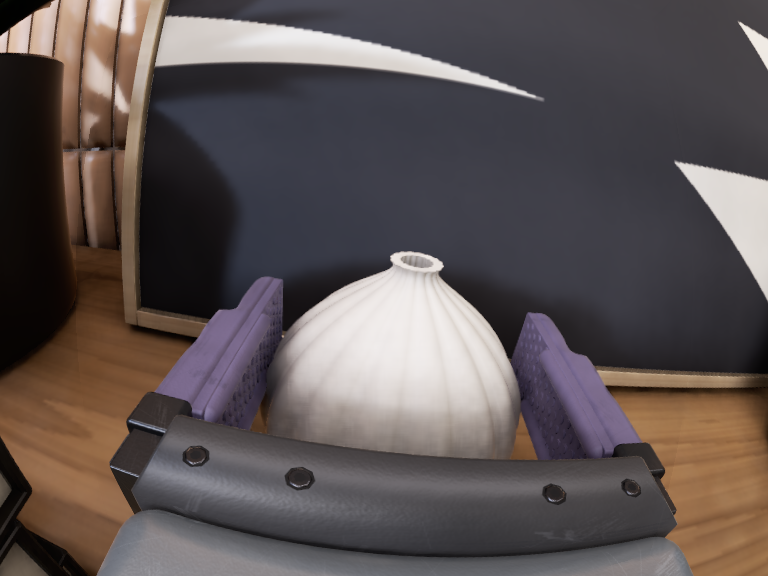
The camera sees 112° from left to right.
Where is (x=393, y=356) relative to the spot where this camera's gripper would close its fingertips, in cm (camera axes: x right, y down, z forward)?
(-0.5, 0.3, -4.9)

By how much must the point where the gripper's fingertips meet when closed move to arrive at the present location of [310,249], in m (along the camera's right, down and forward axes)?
(-0.048, -0.037, 0.063)

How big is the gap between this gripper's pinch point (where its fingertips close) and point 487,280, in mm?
87

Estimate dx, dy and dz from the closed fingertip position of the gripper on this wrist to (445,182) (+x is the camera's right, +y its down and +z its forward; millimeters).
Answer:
(26, -72, 53)

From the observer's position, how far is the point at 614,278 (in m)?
0.218

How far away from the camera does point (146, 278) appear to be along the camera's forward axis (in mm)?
221

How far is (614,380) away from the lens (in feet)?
0.762

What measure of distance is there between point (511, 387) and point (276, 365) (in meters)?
0.078

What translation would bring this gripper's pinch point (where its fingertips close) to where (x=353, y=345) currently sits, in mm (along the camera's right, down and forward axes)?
(-16, 0, -45)

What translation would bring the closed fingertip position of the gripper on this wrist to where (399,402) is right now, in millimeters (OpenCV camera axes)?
(-3, 15, -53)

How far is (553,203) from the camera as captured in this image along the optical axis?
8.15 inches

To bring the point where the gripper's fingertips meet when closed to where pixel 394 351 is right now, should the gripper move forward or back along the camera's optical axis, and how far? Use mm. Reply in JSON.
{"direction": "back", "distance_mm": 48}

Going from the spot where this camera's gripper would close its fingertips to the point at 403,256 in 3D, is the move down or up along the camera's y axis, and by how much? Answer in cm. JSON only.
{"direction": "up", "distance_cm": 2.5}

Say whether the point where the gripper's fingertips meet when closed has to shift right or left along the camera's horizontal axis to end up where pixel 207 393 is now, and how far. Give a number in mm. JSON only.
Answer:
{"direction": "left", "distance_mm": 49}

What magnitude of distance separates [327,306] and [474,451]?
0.211 feet

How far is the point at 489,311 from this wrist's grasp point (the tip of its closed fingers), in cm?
9.0

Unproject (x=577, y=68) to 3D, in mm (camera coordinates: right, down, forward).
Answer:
(113, -128, 185)

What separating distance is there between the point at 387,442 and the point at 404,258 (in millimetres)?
56

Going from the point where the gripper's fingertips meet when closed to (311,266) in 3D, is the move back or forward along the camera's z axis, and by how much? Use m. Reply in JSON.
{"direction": "forward", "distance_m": 0.066}

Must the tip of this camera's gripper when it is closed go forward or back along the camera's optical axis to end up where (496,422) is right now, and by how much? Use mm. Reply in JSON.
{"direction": "back", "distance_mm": 41}
